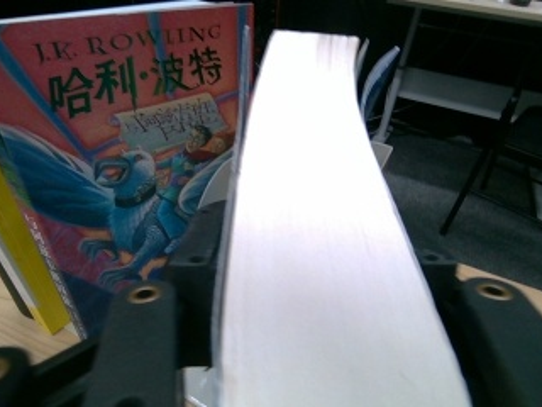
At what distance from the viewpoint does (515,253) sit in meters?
1.36

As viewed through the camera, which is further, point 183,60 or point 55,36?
point 183,60

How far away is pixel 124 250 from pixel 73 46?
5.00 inches

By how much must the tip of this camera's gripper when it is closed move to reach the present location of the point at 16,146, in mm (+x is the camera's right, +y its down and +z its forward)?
(-130, -34, 62)

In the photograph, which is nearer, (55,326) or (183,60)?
(183,60)

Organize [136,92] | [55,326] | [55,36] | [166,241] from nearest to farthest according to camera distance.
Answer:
[55,36], [136,92], [166,241], [55,326]

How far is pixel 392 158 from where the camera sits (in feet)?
5.97

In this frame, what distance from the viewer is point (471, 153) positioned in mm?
1922

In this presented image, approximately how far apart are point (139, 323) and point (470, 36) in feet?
6.53

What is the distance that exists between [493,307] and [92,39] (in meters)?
0.21

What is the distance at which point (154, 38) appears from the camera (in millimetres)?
213

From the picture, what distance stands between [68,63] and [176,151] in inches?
3.44

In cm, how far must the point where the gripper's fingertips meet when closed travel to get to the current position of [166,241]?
18.5

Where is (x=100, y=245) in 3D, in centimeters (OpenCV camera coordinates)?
(-10.7, 2.6, 23.0)

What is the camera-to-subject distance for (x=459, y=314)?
71 mm

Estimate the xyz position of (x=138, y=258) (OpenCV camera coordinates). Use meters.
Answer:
(-0.093, 0.039, 0.257)

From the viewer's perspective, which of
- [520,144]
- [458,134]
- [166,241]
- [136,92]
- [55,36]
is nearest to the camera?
[55,36]

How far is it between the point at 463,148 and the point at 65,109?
83.10 inches

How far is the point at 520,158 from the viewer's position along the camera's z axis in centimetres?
113.1

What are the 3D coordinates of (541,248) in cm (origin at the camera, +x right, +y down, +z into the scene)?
(101.3, 16.9, 138.3)

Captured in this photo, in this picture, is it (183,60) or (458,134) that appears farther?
(458,134)

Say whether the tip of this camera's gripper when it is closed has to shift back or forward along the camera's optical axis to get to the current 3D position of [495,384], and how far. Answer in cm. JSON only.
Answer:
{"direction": "back", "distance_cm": 5.7}

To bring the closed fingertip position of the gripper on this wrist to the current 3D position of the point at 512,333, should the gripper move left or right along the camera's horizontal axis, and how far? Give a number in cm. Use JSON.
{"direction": "right", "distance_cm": 3.2}

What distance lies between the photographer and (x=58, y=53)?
0.592 feet

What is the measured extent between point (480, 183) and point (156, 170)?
5.752ft

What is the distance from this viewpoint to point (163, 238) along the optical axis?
271 mm

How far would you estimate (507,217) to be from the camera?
1.51 meters
